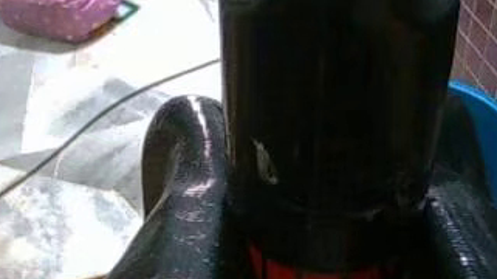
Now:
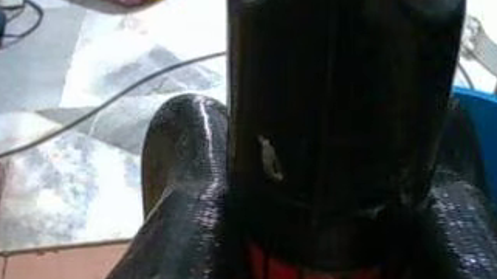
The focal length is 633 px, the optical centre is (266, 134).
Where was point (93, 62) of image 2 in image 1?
[49, 104]
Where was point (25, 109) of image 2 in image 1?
out of view
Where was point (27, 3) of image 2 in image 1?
out of view
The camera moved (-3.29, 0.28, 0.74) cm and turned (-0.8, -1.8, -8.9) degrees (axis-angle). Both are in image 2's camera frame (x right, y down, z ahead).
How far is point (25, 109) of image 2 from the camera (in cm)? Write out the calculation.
In image 1: out of view, so can't triangulate
Depth ≈ 114.8 cm
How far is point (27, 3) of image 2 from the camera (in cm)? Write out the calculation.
In image 1: out of view, so can't triangulate
Depth ≈ 135.7 cm
